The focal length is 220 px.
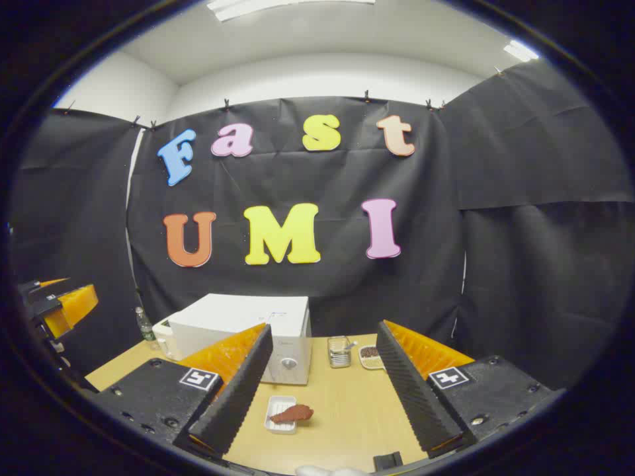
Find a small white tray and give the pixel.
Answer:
(282, 428)

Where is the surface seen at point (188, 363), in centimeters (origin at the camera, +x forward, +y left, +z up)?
(7.4, 6.7, -7.3)

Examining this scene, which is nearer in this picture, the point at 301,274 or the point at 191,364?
the point at 191,364

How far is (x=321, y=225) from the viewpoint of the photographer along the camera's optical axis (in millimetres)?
959

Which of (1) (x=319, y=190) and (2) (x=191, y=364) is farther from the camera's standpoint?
(1) (x=319, y=190)

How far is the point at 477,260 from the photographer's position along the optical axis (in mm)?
797

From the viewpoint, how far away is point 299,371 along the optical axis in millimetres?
481

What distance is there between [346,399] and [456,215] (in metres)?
1.02

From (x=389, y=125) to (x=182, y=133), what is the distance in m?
1.15

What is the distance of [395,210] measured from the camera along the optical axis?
0.92 metres

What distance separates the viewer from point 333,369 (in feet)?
1.95

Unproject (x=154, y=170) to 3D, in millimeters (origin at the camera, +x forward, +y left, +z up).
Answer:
(899, 954, 456)

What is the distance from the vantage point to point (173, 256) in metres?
0.92

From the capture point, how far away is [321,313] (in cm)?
94.7

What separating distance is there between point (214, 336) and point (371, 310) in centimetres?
72.2

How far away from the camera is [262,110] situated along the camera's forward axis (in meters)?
0.92

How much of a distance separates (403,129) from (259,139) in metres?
0.74

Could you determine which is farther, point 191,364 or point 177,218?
point 177,218
